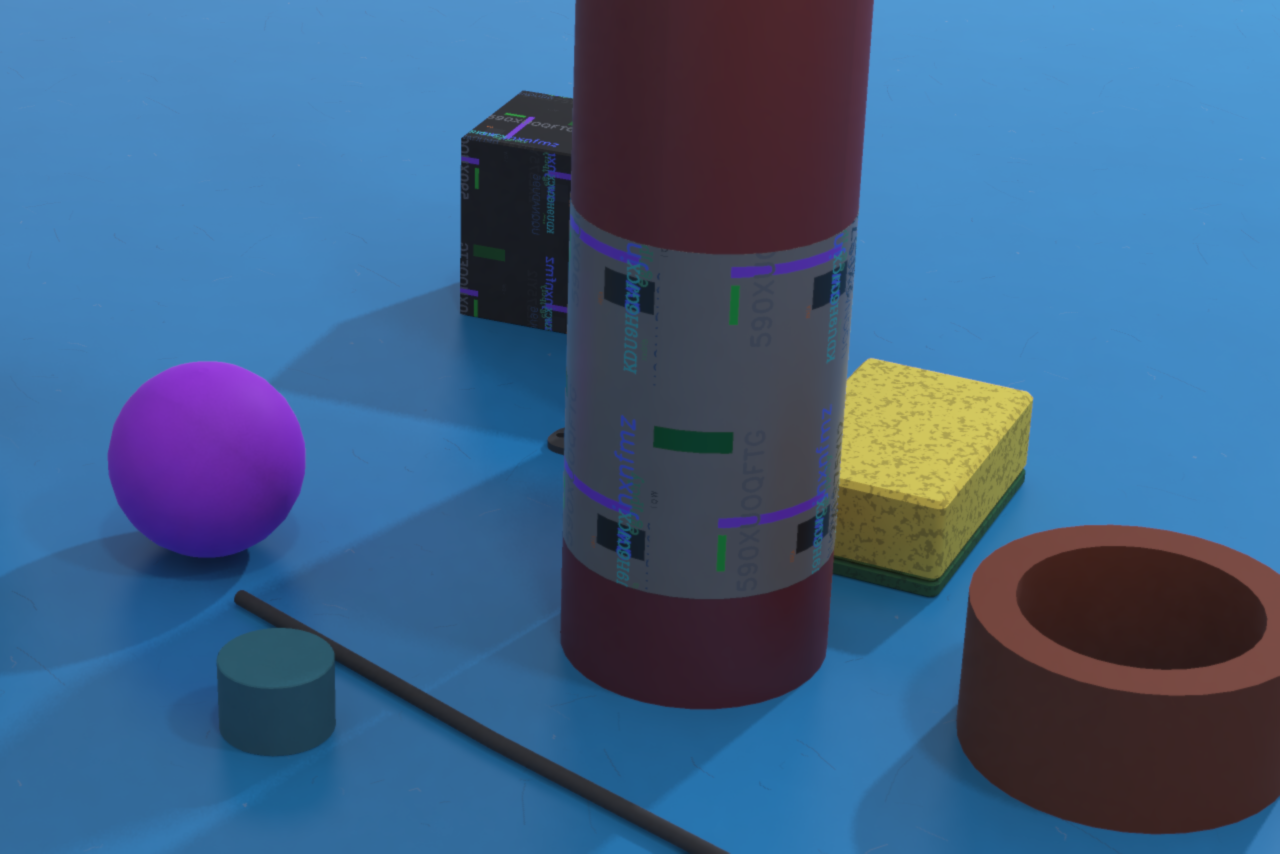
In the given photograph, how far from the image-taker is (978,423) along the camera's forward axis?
98.9cm

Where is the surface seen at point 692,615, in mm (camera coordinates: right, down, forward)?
(16, 58, 865)

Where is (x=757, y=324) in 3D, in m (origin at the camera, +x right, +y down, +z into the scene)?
(0.035, -0.030, 0.824)

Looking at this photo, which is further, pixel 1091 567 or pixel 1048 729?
pixel 1091 567

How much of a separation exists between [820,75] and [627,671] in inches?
8.02

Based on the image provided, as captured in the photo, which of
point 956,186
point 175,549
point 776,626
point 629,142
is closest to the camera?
point 629,142

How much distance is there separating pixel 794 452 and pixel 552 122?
1.058 feet

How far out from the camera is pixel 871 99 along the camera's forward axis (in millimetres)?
1407

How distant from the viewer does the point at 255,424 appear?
0.927 metres

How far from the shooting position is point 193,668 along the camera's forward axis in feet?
2.927

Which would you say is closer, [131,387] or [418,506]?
[418,506]

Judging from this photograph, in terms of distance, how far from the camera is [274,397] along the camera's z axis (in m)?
0.941

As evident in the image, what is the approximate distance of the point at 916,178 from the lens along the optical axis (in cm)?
130.9

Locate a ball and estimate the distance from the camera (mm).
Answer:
[206, 459], 918 mm

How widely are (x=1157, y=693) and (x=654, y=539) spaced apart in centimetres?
15.9

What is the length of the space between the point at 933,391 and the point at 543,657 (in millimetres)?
195

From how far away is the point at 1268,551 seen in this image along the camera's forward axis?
988mm

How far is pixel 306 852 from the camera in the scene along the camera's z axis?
80.3 cm
